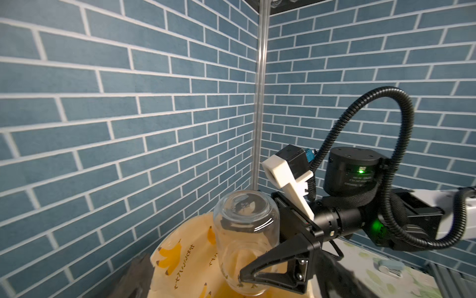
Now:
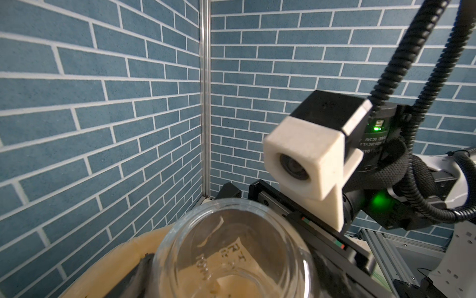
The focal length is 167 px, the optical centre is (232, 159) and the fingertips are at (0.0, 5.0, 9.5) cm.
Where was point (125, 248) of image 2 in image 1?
[197, 219]
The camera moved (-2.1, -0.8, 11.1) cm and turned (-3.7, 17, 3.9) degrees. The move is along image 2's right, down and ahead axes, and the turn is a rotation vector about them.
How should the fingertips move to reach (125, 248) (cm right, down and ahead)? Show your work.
In image 1: (197, 219)
Lens distortion: small
Without the rotation = (197, 219) rotated by (3.7, -17, -3.9) degrees = (146, 217)
Shift in y = 217 - 248 = -31 px
Pixels from centre = 217 - 159 = 58 px
Depth = (focal length * move down - pixels from centre * move ahead) / shift = (167 * (-0.8) - 58 * 11.1) / (-31) = (-133.6 - 643.8) / (-31) = -777.4 / (-31) = 25.1 cm
Right of the camera ≈ -16.1 cm
Down from the camera ≈ 12.5 cm
Offset = (right, down, depth) - fingertips = (-16.1, 12.5, 25.1) - (0.0, 5.0, 9.5) = (-16.1, 7.5, 15.6) cm
Between the fingers? no
